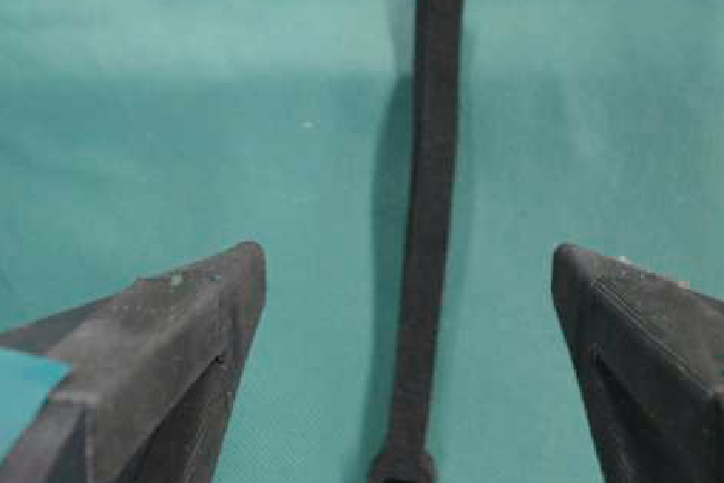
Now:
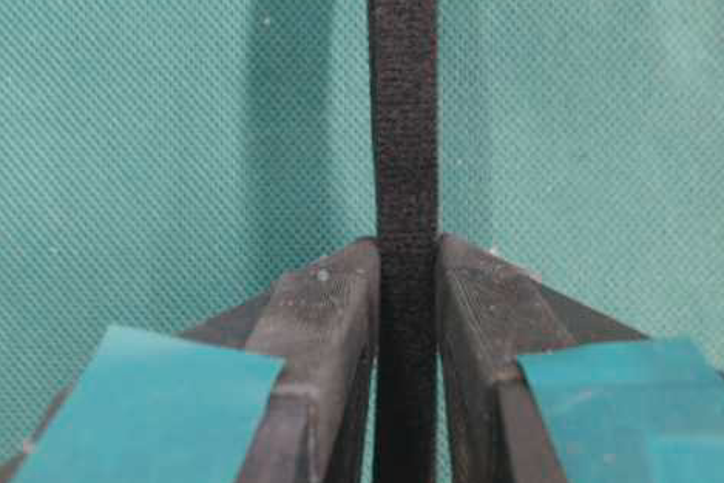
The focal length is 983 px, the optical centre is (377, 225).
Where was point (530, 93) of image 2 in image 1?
[485, 172]
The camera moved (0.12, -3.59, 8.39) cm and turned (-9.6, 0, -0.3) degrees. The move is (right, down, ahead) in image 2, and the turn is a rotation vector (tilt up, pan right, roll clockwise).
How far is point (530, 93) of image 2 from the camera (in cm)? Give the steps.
In image 1: (485, 172)
Lens distortion: small
Without the rotation = (485, 172) rotated by (9.6, 0, 0.3) degrees = (488, 4)
Parallax in y = 4 - 93 = -89 px
Pixels from centre = 4 - 225 = -221 px
Depth = (focal length * move down - pixels from centre * move ahead) / parallax = (983 * (-3.59) - (-221) * 8.39) / (-89) = (-3528.97 - (-1854.19)) / (-89) = -1674.78 / (-89) = 18.8 cm
